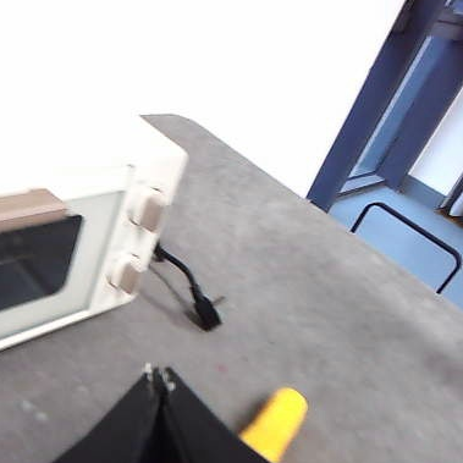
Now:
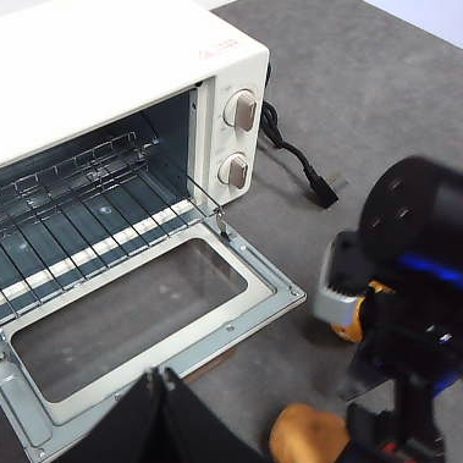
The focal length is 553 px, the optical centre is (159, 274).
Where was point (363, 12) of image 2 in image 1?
[231, 156]
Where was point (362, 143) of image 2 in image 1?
[237, 272]
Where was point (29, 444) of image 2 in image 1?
out of view
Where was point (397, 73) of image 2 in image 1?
[263, 215]
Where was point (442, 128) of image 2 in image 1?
[305, 271]
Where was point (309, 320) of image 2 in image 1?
hidden
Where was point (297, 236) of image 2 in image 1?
[179, 357]
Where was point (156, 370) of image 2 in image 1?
on the gripper
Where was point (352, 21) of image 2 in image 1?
[222, 161]
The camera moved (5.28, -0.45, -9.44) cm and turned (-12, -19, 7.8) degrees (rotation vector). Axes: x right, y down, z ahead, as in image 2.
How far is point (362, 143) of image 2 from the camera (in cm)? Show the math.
In image 1: (237, 272)
Lens distortion: small
Without the rotation = (237, 272) rotated by (12, 19, -7.8) degrees = (436, 121)
Disparity in x = 436 - 362 = 74 px
Pixels from centre = 436 - 159 = 277 px
Depth = (focal length · move right - pixels from centre · move ahead) / disparity = (553 · 5.28 - 277 · (-9.44)) / 74 = (2919.84 - (-2614.88)) / 74 = 5534.72 / 74 = 74.8 cm
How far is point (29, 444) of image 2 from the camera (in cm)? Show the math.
In image 1: out of view, so can't triangulate
Depth by eye ≈ 44.5 cm
